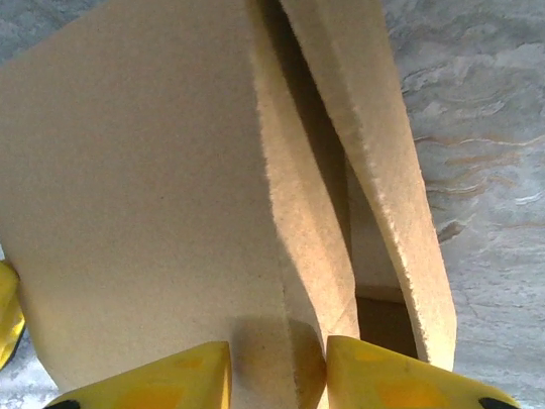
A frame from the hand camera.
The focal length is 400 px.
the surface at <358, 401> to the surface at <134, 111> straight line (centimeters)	8
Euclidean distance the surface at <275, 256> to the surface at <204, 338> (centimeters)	4
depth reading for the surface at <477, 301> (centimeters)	17
